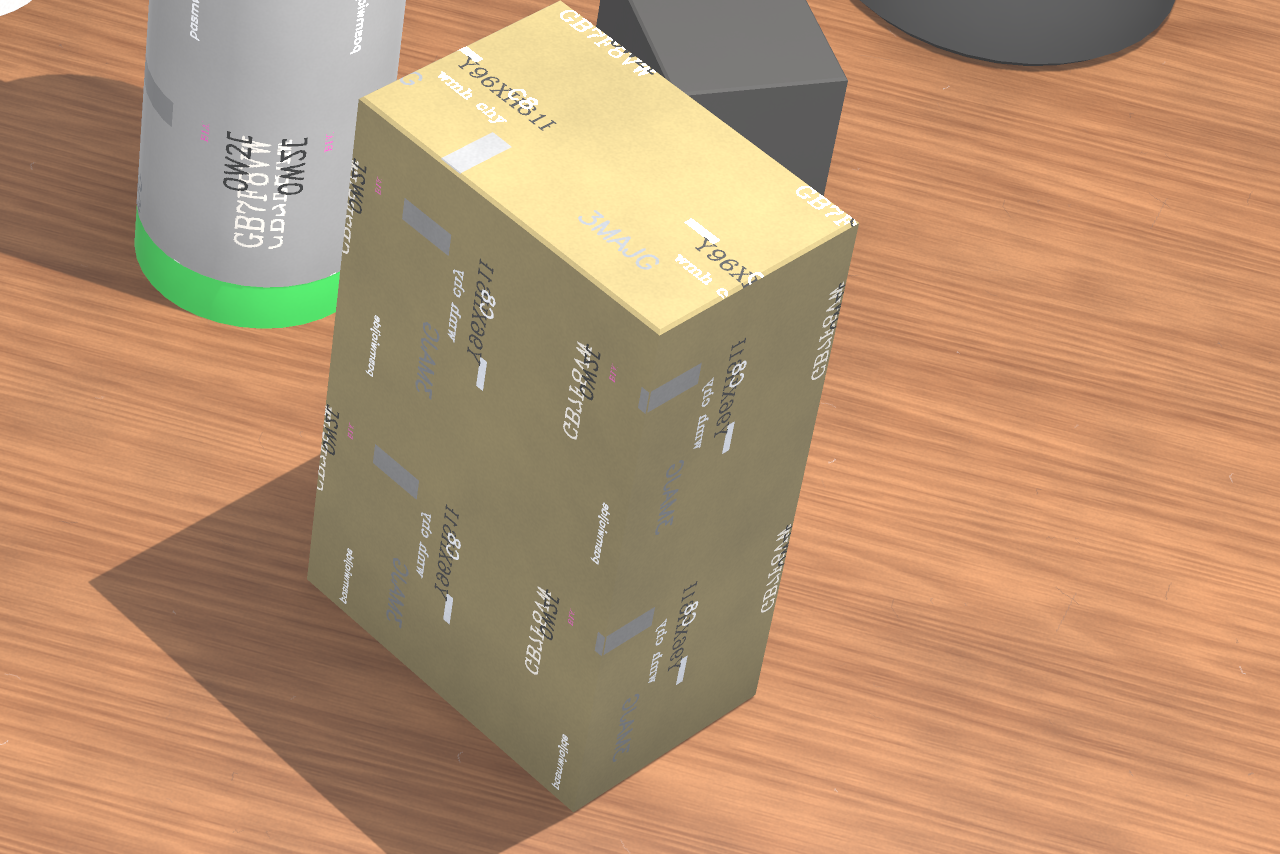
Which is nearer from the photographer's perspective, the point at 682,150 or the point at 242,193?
the point at 682,150

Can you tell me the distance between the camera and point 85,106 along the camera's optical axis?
116.8 cm

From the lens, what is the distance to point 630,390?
90.8 centimetres

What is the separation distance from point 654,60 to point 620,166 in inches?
7.22

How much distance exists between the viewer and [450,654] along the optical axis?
100.8 centimetres

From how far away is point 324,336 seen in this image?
111.1cm

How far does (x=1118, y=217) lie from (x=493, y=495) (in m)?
0.30

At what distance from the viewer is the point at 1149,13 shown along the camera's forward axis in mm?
1243

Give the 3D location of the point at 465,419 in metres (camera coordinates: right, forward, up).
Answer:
(-0.041, 0.960, 0.002)

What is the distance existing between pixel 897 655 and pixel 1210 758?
3.27 inches

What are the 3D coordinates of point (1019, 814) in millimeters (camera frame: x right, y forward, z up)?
(94, 1018, -96)

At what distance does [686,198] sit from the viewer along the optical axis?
3.034 feet

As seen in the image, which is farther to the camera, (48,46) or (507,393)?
(48,46)

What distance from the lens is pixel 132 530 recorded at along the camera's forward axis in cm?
104.9

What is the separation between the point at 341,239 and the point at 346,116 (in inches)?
1.73

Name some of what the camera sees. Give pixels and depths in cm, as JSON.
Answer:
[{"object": "box", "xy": [570, 396], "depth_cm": 92.5}]

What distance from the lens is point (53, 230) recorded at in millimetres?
1128

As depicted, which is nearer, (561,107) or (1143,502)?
(561,107)
